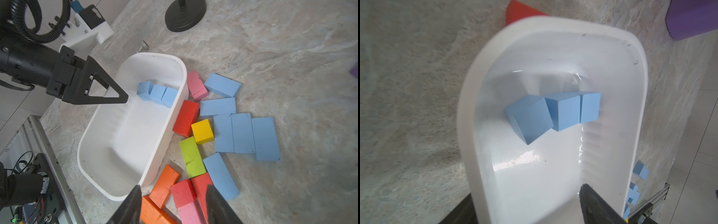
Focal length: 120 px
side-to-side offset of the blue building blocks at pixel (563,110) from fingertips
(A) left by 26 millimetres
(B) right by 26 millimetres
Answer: B
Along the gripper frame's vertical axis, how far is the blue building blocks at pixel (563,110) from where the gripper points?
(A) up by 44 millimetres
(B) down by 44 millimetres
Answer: A
